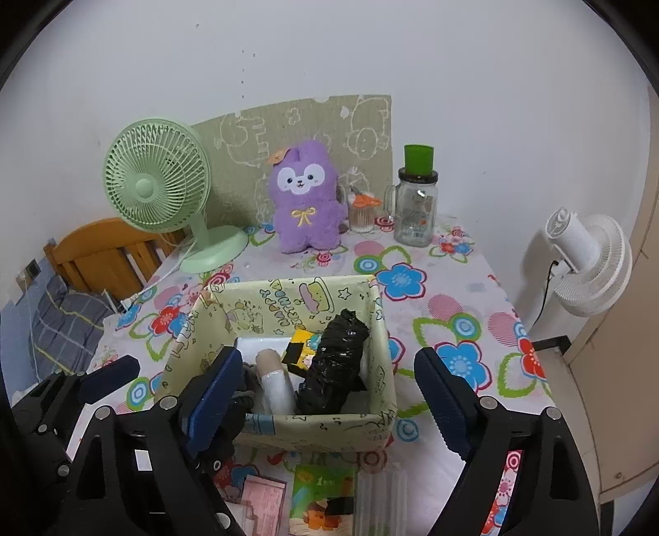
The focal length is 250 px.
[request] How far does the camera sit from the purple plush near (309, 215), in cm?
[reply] 44.2 centimeters.
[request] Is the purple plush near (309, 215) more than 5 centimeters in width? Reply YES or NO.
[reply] YES.
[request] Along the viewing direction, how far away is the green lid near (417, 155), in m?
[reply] 0.360 meters.
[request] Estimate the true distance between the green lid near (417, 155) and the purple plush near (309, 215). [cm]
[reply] 21.5 centimeters.
